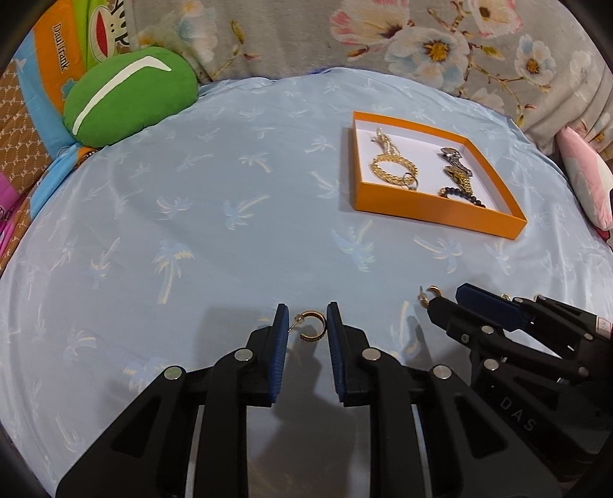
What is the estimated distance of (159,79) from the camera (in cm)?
35.7

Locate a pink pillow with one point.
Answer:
(586,180)

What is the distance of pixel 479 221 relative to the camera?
19.1 cm

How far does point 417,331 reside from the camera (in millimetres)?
140

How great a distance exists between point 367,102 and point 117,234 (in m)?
0.480

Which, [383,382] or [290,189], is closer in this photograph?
[383,382]

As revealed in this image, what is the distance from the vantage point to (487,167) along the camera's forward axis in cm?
25.1

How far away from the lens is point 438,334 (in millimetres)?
138

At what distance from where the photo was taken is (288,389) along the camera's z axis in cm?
11.8

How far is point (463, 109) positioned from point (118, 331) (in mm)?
715

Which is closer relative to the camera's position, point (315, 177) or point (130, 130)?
point (315, 177)

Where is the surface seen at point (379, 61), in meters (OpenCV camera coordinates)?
(0.179, -0.458, 0.420)

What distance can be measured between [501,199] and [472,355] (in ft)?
0.827

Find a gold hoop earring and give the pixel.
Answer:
[311,326]

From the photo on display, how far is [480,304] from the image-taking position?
12.3 cm

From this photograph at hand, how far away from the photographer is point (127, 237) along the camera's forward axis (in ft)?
0.603

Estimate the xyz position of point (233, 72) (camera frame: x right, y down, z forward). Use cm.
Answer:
(-18.7, -45.4, 45.9)

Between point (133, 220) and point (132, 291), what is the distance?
3.59 inches

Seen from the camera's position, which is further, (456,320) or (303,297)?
(303,297)

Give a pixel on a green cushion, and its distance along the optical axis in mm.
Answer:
[130,96], 323 mm
